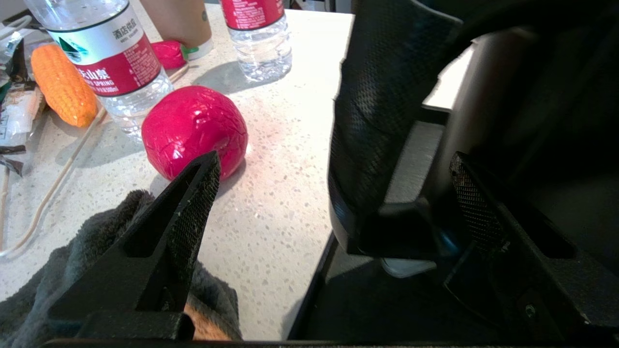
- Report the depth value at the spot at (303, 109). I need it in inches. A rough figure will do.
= 13
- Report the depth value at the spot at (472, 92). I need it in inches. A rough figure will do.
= 5
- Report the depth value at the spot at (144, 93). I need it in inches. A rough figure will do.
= 11
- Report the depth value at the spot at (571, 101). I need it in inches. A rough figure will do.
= 4
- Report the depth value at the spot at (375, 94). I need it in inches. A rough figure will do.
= 3
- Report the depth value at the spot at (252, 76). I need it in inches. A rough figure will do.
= 14
